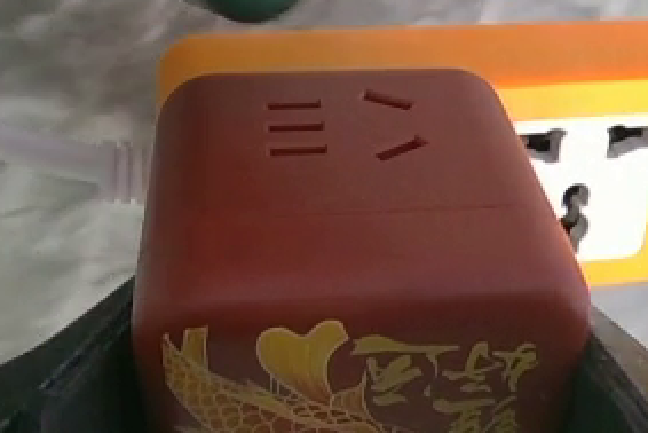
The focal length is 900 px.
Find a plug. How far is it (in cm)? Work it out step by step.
Pixel: (365, 298)
Opposite edges: (133, 326), (586, 315)
Size in the image = sqrt((586 - 133)^2 + (326 - 315)^2) = 453 px
Physical size: about 5.3 cm
Distance = focal length * physical size / size in the image = 900 * 5.3 / 453 = 10.5 cm
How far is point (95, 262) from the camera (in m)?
0.219
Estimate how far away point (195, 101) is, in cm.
13.4
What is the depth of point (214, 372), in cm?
10.3
